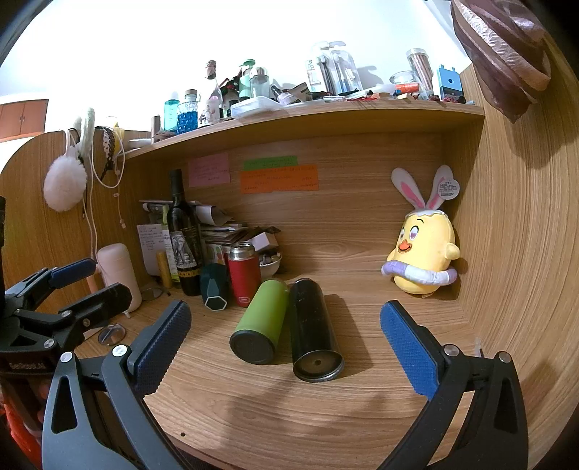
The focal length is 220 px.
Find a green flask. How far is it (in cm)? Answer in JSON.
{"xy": [262, 321], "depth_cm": 29.9}
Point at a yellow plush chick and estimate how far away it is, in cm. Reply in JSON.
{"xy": [423, 260], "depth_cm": 35.4}
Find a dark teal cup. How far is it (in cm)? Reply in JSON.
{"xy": [215, 289], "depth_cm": 42.3}
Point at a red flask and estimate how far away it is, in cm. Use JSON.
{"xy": [243, 272], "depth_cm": 41.3}
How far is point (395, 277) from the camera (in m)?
0.414
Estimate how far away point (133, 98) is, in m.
0.616
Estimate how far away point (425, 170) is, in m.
0.438
